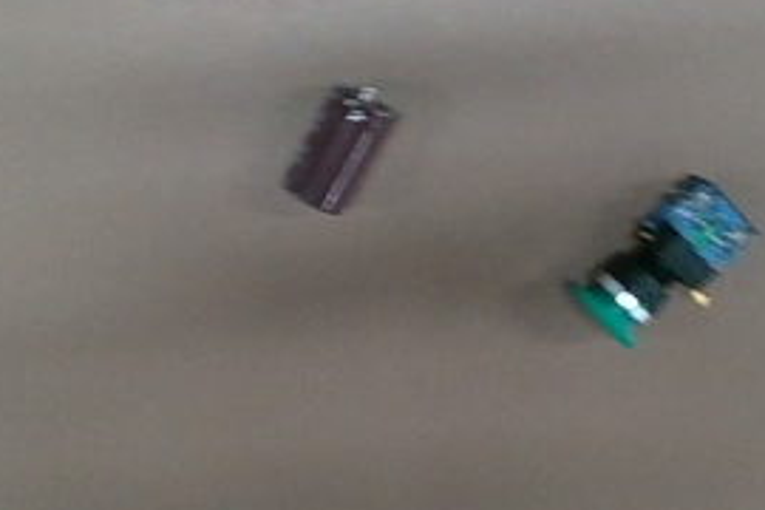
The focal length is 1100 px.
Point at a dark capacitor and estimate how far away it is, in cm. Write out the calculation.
Position in the image: (347, 137)
Endpoints: (309, 201), (373, 88)
Size in pixels = sqrt((373 - 309)^2 + (201 - 88)^2) = 130 px
Real size: about 5.6 cm
Distance = focal length * real size / size in pixels = 1100 * 5.6 / 130 = 47.4 cm
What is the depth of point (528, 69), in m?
0.489
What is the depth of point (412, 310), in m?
0.508
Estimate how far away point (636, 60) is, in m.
0.489
